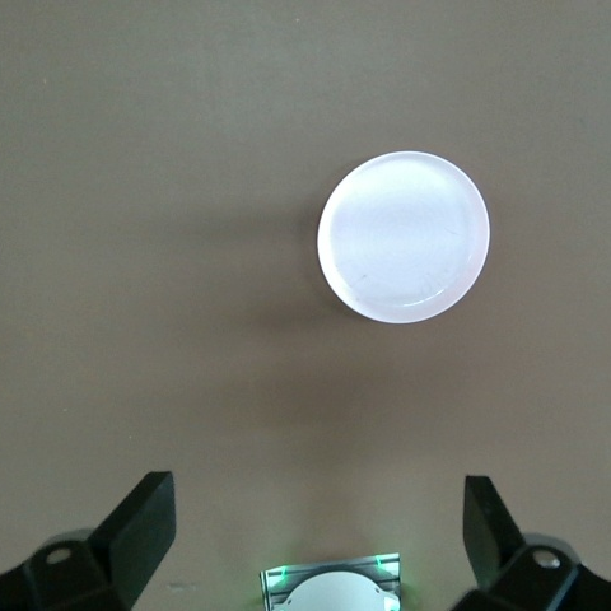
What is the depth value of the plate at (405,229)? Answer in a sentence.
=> From the lens, the plate at (405,229) is about 537mm away.
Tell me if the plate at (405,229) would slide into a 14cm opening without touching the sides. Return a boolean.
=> False
